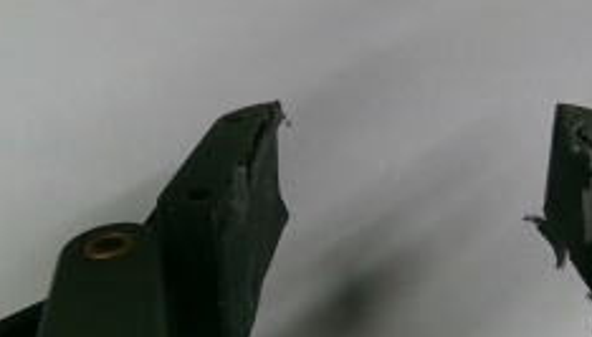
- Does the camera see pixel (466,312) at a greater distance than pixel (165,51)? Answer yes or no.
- no
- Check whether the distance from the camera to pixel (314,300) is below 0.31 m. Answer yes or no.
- yes
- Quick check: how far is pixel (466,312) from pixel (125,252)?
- Looks like 0.09 m.
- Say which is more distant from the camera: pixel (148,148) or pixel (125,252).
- Pixel (148,148) is more distant.
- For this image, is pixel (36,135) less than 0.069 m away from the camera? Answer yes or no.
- no
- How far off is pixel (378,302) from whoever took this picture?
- I'd say 0.14 m.
